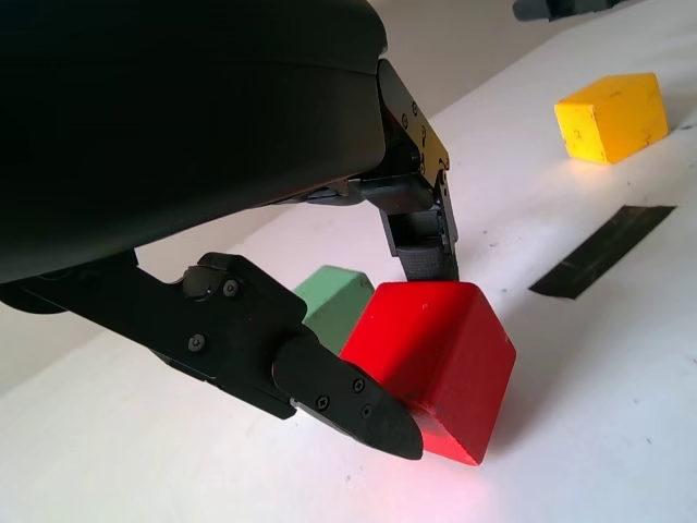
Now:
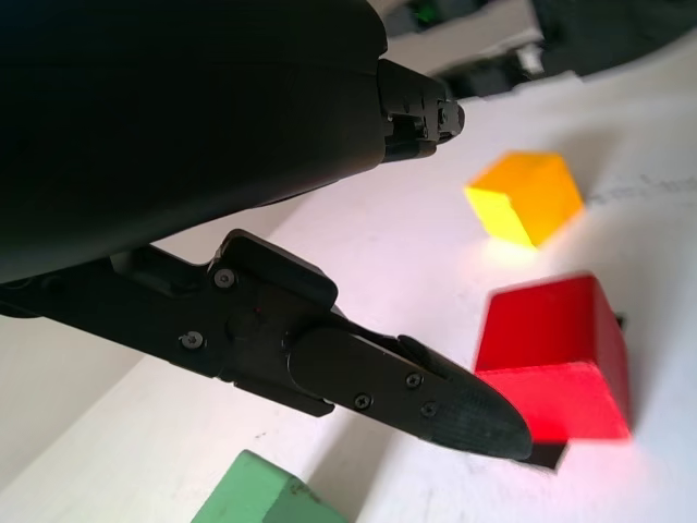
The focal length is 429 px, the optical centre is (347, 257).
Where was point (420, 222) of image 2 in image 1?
[512, 145]
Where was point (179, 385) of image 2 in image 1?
[268, 256]
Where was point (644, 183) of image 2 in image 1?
out of view
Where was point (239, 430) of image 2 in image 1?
hidden
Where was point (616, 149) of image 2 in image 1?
out of view
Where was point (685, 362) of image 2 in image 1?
out of view
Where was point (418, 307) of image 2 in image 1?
[495, 201]
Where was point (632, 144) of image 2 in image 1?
out of view
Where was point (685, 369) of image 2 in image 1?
out of view
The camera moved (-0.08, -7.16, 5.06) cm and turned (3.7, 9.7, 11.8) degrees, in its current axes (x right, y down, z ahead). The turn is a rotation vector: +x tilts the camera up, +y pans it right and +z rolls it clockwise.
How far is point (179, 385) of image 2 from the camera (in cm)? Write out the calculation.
Match in image 1: (268, 256)
Lens distortion: small
Without the rotation = (268, 256) rotated by (-3.7, -9.7, -11.8) degrees = (194, 309)
Parallax in y = 309 - 385 = -76 px
Pixels from centre = 309 - 257 = 52 px
Depth = (focal length * move down - pixels from centre * move ahead) / parallax = (429 * (-7.16) - 52 * 5.06) / (-76) = (-3071.64 - 263.12) / (-76) = -3334.76 / (-76) = 43.9 cm
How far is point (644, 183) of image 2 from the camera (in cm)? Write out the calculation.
Match in image 1: out of view, so can't triangulate
Depth by eye ~ 26.2 cm
